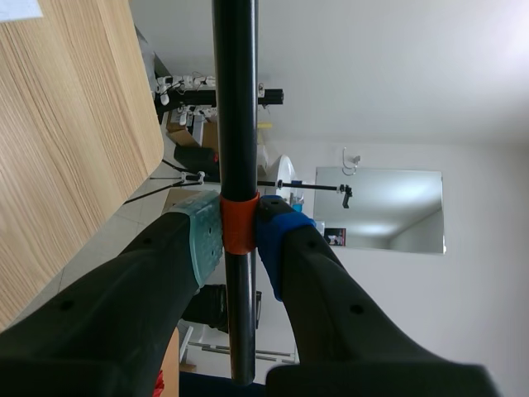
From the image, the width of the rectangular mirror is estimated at 59.3 cm.
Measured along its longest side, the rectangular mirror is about 93.4 cm.
